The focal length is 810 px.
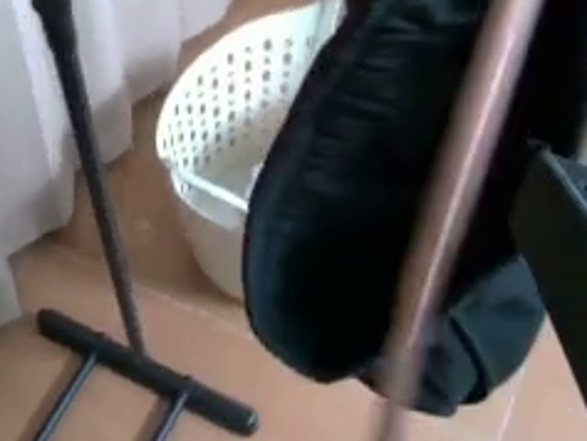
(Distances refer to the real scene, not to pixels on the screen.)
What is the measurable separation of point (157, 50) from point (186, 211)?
0.489 metres

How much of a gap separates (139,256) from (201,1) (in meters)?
0.568

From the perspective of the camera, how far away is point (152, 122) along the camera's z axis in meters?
1.629

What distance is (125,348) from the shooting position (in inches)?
51.95

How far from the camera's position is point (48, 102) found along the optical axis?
1.212m

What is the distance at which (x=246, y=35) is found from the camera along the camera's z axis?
4.375 feet

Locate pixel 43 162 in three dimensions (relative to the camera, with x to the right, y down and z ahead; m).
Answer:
(-0.406, -0.094, 1.266)

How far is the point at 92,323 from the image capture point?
4.510 ft

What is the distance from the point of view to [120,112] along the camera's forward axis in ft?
4.773

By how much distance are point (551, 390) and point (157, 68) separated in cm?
90.5

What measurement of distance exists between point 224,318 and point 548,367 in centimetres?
53.0

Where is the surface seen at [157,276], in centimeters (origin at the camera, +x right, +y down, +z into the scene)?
(-24.9, 10.1, 144.1)

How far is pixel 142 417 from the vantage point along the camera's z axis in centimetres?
128.6

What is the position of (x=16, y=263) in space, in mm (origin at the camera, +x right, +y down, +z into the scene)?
(-511, 80, 1430)

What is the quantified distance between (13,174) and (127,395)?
0.406m

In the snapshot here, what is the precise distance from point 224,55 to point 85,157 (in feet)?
1.859

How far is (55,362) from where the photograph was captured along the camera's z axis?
1.330 metres

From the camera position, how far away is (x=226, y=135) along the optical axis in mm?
1459
